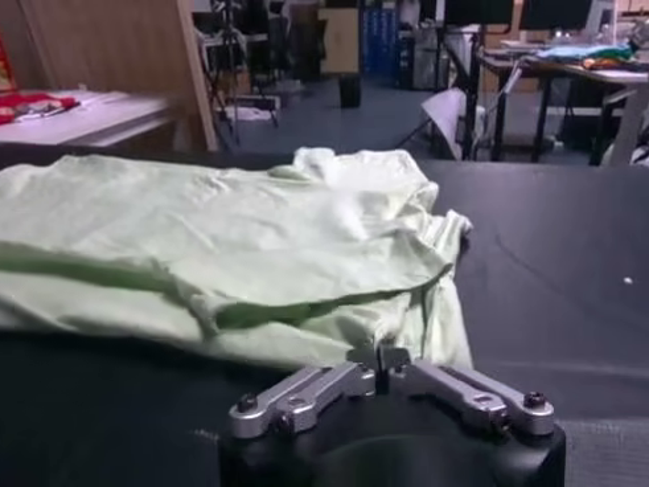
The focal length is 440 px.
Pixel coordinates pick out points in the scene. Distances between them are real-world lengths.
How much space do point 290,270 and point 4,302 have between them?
19.0 cm

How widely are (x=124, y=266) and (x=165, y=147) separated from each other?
3.533 ft

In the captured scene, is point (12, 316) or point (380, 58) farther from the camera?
point (380, 58)

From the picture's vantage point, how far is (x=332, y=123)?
4.336 m

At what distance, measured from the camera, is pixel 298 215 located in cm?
43.5

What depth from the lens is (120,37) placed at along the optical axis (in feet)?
4.750

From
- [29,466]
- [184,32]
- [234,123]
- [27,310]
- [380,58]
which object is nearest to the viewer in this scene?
[29,466]

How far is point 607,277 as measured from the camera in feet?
1.045

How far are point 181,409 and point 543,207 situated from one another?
38.6 cm

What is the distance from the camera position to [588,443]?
197 mm

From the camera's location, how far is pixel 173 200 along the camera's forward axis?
0.482 m

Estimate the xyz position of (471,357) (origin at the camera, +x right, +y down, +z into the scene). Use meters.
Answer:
(0.087, 0.068, 0.252)

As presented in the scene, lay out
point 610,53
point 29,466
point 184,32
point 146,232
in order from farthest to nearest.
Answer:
point 610,53
point 184,32
point 146,232
point 29,466

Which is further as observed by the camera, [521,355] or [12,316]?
[12,316]

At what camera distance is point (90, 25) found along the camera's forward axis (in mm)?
1430

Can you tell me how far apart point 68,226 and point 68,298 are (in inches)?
5.75

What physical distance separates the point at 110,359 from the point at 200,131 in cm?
100.6

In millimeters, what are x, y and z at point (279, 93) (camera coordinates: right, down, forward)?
(-551, -1876, 5525)

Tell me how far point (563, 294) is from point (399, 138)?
357.9 centimetres

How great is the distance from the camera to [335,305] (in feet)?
0.882

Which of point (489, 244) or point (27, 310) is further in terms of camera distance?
point (489, 244)

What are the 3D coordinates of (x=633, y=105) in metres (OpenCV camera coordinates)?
(0.995, -0.445, 1.326)

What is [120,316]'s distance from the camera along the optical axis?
10.98 inches
